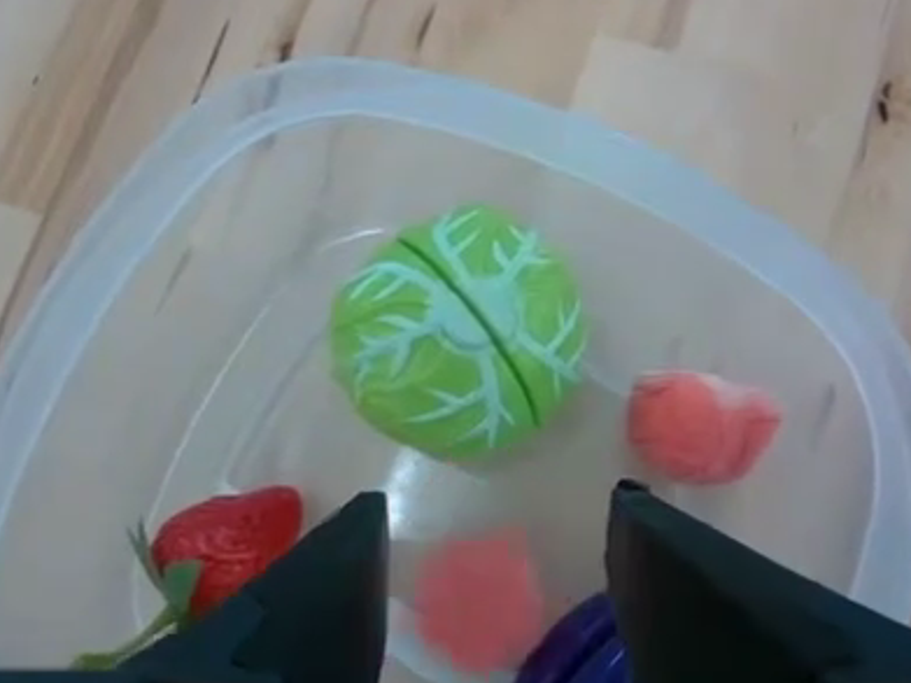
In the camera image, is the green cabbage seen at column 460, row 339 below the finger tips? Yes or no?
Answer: No.
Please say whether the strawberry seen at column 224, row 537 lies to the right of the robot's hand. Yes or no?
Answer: no
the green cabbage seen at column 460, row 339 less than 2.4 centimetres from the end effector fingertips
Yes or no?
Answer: no
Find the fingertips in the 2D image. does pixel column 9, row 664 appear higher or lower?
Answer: In the 2D image, pixel column 9, row 664 appears lower than the fingertips.
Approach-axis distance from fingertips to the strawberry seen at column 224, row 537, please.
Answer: 40 millimetres in the pointing direction.
